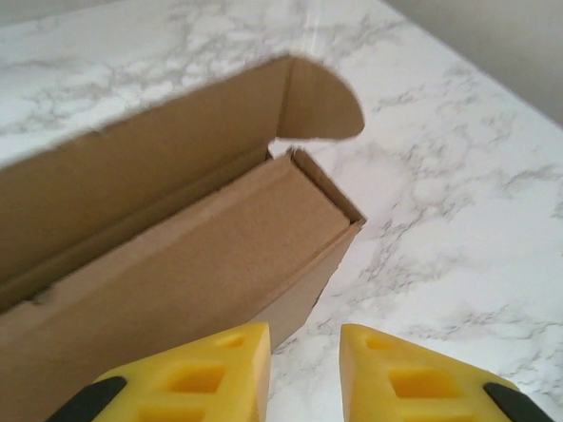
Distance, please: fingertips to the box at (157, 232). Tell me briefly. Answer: approx 0.079 m
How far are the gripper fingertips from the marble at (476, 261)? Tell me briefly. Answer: I'd put it at 0.303 m.
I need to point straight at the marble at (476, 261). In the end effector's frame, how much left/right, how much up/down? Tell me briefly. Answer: Shift 0.159 m to the right and 0.129 m down.
